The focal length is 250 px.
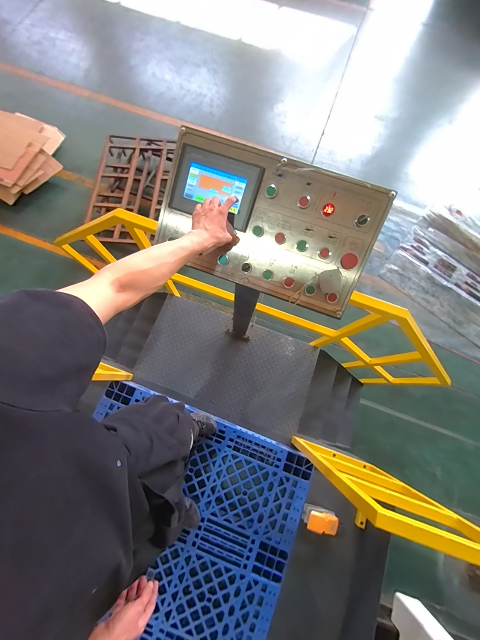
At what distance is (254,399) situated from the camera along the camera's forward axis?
1.691 meters

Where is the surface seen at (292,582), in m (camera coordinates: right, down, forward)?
(0.329, 1.648, 1.555)

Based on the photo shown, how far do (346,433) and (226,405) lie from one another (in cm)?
135.8

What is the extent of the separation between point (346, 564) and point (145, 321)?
215.0cm

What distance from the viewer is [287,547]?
4.536 feet

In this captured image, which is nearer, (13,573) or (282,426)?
(13,573)

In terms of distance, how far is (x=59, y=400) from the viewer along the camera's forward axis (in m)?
0.230

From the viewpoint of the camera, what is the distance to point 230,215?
67.7 centimetres

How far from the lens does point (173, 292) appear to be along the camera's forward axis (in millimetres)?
1891

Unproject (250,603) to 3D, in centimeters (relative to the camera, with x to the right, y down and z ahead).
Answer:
(5.6, 151.6, 132.7)

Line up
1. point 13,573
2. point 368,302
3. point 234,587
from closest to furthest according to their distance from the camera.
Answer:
point 13,573 → point 368,302 → point 234,587

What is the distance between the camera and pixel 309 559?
1580 mm

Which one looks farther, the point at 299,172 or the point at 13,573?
the point at 299,172

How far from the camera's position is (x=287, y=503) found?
142.6 cm

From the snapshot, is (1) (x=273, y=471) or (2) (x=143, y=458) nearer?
(2) (x=143, y=458)

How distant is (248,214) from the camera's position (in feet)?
2.211

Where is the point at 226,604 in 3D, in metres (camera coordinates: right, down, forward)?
(-0.074, 1.524, 1.328)

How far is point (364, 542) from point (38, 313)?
2.079 metres

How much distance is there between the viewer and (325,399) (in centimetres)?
191.9

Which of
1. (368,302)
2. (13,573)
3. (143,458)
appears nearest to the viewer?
(13,573)

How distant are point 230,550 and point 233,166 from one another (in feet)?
6.062

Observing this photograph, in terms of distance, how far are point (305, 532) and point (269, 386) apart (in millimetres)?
951

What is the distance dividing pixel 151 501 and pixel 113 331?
2.100 meters
